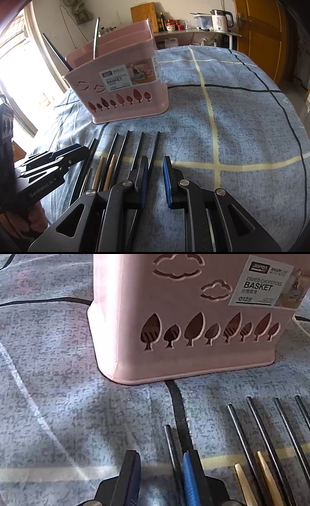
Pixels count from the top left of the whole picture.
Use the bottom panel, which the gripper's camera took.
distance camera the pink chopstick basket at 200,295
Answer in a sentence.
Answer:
From the lens, the pink chopstick basket at 200,295 is about 13.3 cm away.
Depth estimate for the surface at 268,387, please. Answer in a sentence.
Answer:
Along the camera's viewing axis, the surface at 268,387 is 17.8 cm out.
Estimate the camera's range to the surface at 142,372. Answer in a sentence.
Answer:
The surface at 142,372 lies at roughly 16.2 cm from the camera.
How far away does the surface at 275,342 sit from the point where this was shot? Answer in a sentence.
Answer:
The distance between the lens and the surface at 275,342 is 19.0 cm.
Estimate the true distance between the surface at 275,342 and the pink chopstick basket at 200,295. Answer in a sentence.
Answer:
The real-world distance between the surface at 275,342 and the pink chopstick basket at 200,295 is approximately 9.4 cm.
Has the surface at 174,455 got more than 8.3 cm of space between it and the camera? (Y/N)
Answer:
Y.
